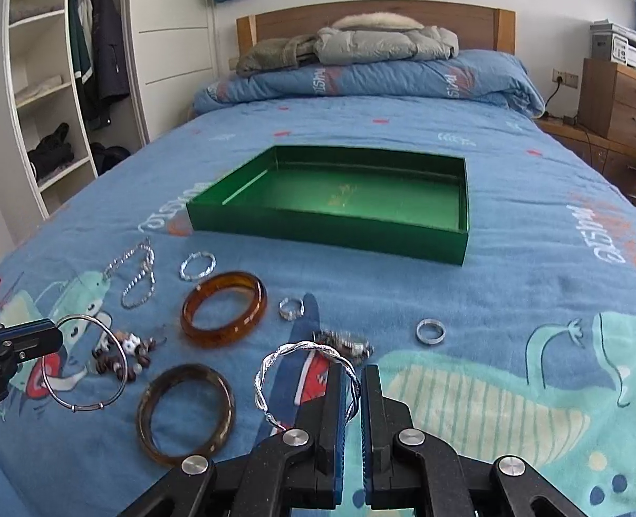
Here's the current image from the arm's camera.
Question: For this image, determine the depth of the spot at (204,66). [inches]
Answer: 68.0 in.

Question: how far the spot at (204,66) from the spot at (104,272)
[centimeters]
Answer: 192.3 cm.

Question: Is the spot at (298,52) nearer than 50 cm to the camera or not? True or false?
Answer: False.

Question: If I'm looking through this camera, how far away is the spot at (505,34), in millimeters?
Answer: 1199 mm.

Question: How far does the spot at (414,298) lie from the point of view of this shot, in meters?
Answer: 0.242 m.

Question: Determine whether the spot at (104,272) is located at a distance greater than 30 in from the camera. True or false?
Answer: False.

